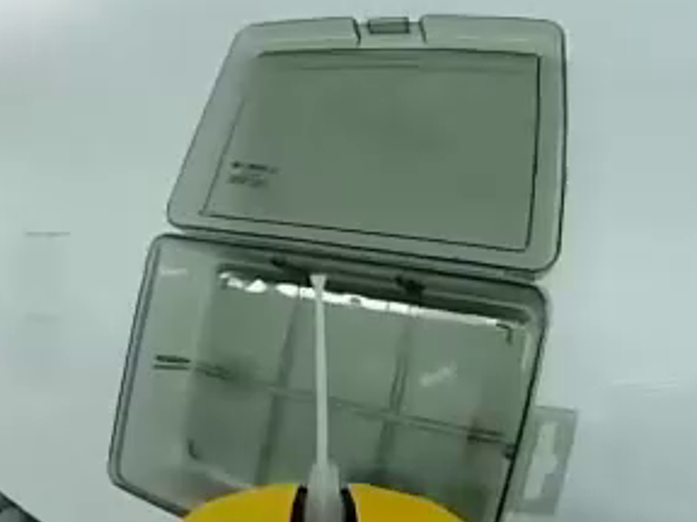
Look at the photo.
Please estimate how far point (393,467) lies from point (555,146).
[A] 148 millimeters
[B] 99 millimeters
[A]
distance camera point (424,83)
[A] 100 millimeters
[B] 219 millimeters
[B]
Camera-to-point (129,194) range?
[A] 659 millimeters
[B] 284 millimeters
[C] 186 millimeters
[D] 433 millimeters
[B]
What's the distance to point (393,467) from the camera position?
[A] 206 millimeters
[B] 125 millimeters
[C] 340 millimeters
[A]
